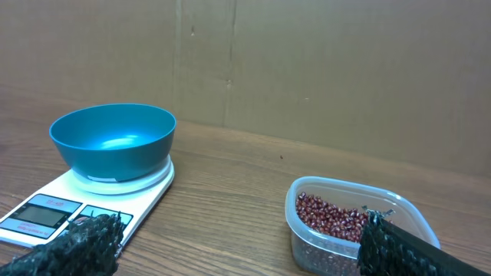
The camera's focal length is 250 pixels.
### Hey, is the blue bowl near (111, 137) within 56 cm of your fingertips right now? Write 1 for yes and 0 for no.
1

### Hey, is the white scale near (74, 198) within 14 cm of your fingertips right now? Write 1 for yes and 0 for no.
0

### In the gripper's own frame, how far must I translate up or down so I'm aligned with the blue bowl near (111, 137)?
down 10.7 cm

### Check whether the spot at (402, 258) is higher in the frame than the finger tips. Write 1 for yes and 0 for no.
0

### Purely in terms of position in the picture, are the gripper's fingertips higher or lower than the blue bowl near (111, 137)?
lower

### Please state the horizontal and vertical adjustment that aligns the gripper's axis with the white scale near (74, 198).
left 22.6 cm, then down 13.9 cm

